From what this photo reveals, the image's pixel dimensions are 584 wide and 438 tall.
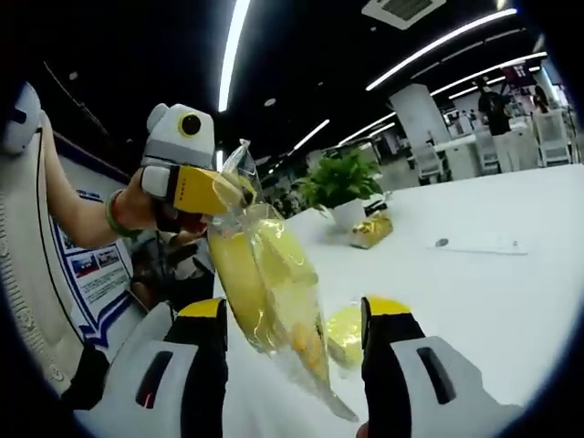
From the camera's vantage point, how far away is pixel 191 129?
0.166 m

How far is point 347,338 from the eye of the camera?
0.237m

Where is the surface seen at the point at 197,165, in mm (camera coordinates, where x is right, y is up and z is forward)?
(-104, 54, 185)

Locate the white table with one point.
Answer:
(512, 291)

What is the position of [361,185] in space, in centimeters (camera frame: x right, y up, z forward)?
(27.4, 12.1, 73.6)

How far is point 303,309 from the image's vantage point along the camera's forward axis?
0.263ft

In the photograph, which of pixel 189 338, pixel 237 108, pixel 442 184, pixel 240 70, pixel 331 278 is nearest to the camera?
pixel 189 338

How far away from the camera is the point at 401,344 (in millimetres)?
55

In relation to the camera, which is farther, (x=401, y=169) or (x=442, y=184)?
(x=401, y=169)

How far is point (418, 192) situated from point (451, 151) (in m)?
2.250

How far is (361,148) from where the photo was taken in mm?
5093

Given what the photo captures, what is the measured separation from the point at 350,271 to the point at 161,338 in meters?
0.515

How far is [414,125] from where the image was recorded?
410.2cm

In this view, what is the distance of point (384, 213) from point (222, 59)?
83.58 inches

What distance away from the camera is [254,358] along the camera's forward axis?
307 millimetres

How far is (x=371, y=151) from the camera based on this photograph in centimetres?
498.6

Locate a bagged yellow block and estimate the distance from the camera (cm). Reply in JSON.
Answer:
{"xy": [270, 291], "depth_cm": 8.1}

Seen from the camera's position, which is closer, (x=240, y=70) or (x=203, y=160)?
(x=203, y=160)

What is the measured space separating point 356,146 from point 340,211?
16.581 ft
